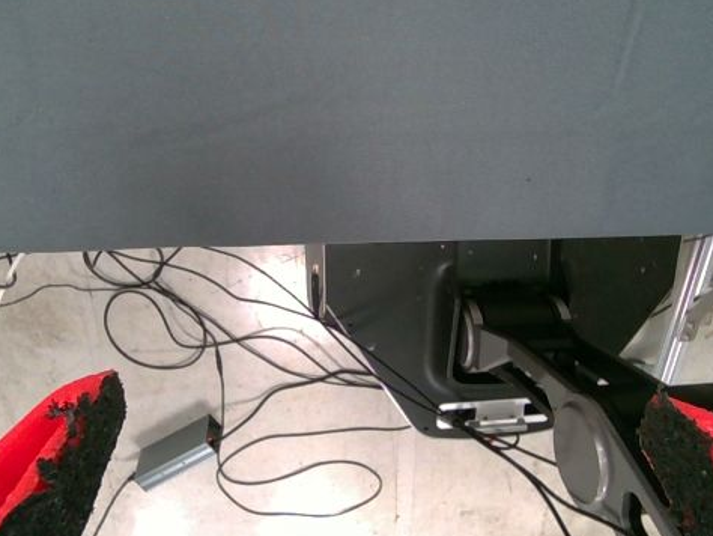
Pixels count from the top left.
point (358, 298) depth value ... 1.011 metres
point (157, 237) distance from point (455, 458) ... 1.531 metres
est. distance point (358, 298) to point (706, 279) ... 0.829 metres
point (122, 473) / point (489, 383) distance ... 1.036 metres
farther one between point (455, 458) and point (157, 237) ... Point (455, 458)
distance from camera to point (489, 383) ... 1.080 metres
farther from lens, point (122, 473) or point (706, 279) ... Point (122, 473)
